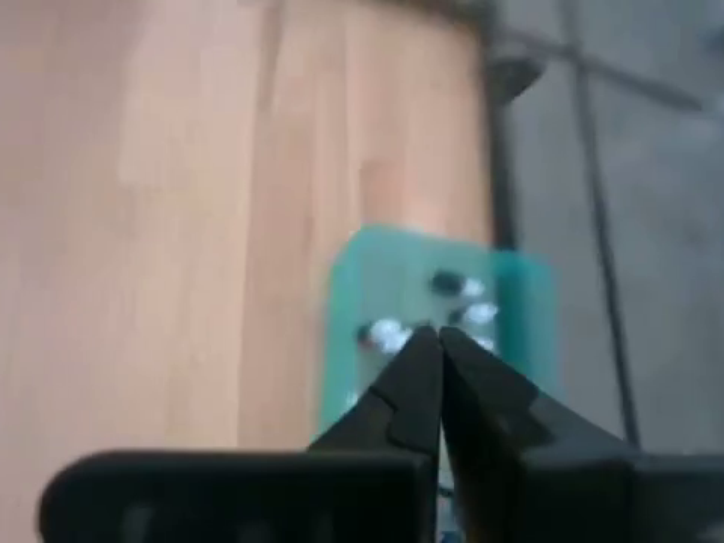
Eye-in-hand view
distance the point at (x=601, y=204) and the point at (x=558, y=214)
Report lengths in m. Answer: roughly 0.26 m
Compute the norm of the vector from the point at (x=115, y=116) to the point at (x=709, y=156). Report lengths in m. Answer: roughly 2.87 m
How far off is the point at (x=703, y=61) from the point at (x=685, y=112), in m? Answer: roughly 0.47 m
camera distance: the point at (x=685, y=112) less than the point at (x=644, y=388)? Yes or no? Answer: no
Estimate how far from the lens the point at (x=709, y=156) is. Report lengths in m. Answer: roughly 2.40 m
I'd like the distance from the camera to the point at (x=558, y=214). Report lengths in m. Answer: roughly 1.83 m
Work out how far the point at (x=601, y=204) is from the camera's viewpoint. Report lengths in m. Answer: roughly 1.95 m
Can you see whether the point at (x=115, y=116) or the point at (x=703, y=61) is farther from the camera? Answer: the point at (x=703, y=61)
